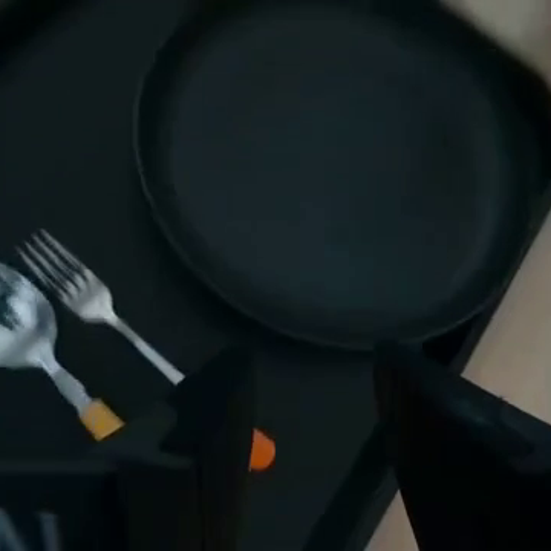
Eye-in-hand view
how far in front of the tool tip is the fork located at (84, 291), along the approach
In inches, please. Close to 5.9 in.
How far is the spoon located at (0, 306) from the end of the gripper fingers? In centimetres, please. About 21.2 cm straight-line.
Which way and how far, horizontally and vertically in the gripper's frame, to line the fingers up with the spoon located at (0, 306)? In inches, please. The gripper should go 6.1 in left and 1.8 in down.
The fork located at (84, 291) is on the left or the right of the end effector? Left, judging by the image.
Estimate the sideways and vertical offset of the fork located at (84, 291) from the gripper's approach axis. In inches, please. The sideways and vertical offset from the gripper's axis to the fork located at (84, 291) is 4.5 in left and 1.6 in down.
